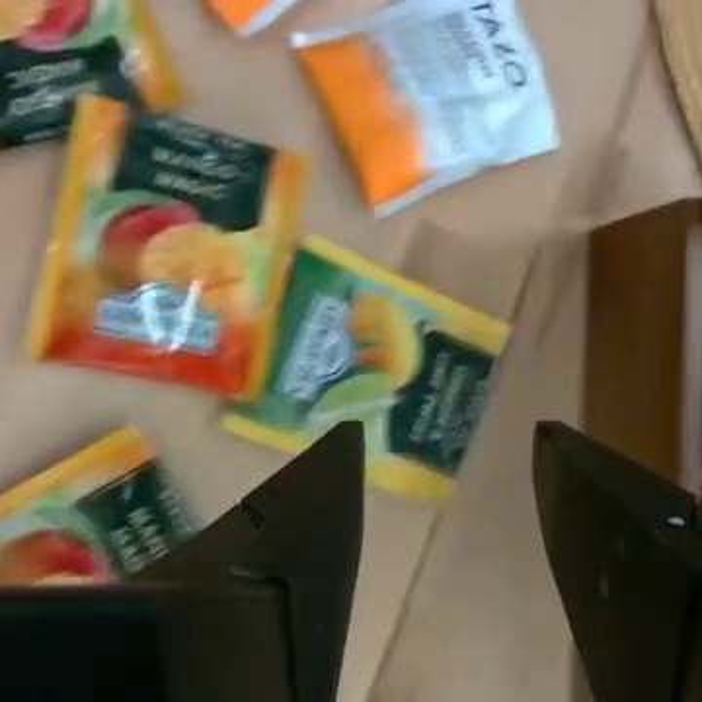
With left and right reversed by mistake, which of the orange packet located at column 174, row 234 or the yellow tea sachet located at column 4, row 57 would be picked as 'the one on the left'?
the orange packet
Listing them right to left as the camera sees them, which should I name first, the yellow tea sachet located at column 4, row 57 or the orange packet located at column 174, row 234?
the orange packet
